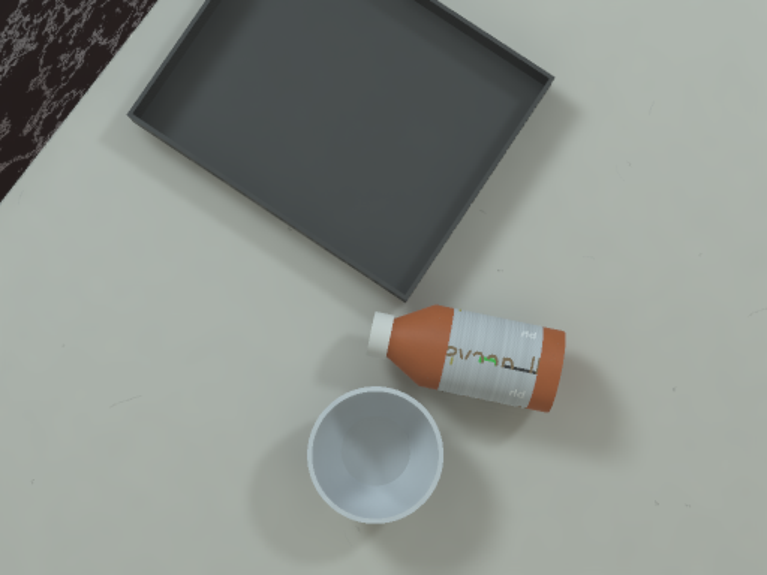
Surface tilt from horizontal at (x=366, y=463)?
roughly 0°
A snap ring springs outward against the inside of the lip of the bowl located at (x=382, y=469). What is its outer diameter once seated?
roughly 82 millimetres
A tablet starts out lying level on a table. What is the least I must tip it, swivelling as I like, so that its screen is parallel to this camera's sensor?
roughly 4°
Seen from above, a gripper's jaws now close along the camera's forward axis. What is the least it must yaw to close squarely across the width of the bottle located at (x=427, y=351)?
roughly 12°
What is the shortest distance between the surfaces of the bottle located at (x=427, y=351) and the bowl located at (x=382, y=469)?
roughly 10 millimetres
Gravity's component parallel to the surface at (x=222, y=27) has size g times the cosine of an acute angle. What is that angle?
roughly 90°
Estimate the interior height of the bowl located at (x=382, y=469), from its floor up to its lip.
roughly 44 millimetres
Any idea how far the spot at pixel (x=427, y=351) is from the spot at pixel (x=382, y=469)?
roughly 100 millimetres
